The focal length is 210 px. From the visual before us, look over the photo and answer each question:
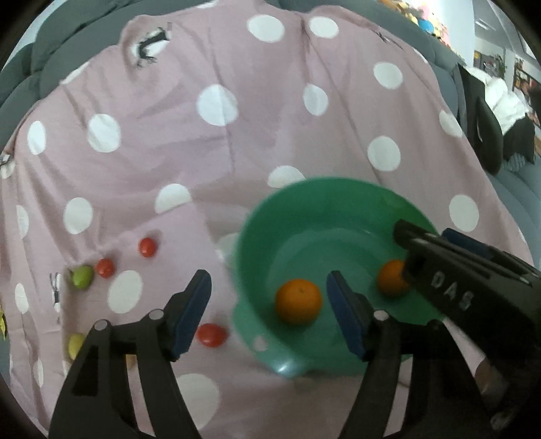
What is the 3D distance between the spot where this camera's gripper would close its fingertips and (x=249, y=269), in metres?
0.05

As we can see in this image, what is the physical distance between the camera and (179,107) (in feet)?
0.87

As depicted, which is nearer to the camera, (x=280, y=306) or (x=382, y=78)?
(x=280, y=306)

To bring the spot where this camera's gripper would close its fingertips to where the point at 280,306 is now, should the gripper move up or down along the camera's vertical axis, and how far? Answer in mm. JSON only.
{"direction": "down", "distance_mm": 43}

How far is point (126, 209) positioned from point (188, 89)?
0.23m

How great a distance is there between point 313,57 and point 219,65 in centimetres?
20.7

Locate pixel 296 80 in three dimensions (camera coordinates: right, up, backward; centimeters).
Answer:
(4.7, 26.1, -31.8)

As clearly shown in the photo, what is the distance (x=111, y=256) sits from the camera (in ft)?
0.84

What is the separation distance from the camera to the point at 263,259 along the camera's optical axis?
21.3 cm

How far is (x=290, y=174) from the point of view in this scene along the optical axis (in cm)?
37.0

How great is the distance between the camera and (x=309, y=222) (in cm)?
25.9

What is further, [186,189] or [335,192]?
[186,189]

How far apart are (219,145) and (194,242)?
171mm

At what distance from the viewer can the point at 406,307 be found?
0.567ft

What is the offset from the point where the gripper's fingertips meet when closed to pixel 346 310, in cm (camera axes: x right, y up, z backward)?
(3.3, -0.4, 4.9)

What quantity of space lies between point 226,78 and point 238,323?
0.33m

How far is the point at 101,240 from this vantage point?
253 mm

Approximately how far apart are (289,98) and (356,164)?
0.17 meters

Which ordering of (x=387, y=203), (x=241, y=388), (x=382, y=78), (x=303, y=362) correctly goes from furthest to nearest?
(x=382, y=78) → (x=387, y=203) → (x=241, y=388) → (x=303, y=362)

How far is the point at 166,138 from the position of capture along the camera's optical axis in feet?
0.93

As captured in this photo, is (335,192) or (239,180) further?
(239,180)

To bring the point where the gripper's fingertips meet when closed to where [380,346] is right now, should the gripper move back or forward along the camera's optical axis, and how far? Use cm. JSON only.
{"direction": "back", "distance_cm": 7.6}

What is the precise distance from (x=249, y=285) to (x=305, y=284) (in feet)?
0.17

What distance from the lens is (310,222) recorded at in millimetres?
259

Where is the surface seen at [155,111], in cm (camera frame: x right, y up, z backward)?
(-17.9, 17.0, -25.1)

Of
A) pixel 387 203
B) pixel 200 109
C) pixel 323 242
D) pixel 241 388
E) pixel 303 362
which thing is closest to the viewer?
pixel 303 362

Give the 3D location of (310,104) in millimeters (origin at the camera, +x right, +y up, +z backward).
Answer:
(78, 229, -357)
